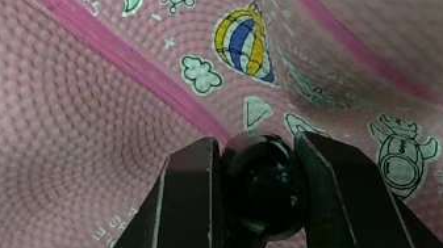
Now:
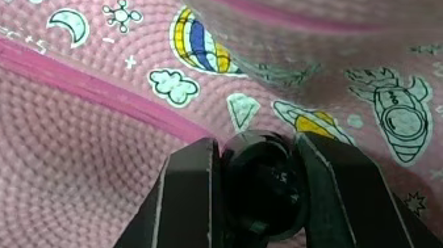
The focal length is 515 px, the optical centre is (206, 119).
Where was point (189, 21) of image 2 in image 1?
[238, 22]
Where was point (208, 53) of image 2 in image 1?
[243, 54]
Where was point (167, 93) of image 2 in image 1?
[193, 80]
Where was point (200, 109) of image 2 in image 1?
[218, 102]
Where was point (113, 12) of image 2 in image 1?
out of view
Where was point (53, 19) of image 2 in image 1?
out of view
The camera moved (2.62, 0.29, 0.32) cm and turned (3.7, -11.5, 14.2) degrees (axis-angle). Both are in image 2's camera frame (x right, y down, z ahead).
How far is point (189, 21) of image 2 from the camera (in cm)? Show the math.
Same point in image 1: (238, 22)
Lens distortion: small
With the camera's turn undone = (238, 22) rotated by (-3.7, 11.5, -14.2) degrees = (321, 36)
Parallax in x = 321 - 189 = 132 px
Pixels from centre = 321 - 206 = 115 px
Depth = (focal length * move right - pixels from centre * move ahead) / parallax = (515 * 2.62 - 115 * 0.32) / 132 = (1349.3 - 36.8) / 132 = 1312.5 / 132 = 9.9 cm
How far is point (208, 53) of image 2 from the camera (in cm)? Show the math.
Same point in image 1: (243, 54)
Lens distortion: small
With the camera's turn undone = (243, 54) rotated by (-3.7, 11.5, -14.2) degrees = (335, 66)
Parallax in x = 335 - 208 = 127 px
Pixels from centre = 335 - 206 = 129 px
Depth = (focal length * move right - pixels from centre * move ahead) / parallax = (515 * 2.62 - 129 * 0.32) / 127 = (1349.3 - 41.28) / 127 = 1308.02 / 127 = 10.3 cm
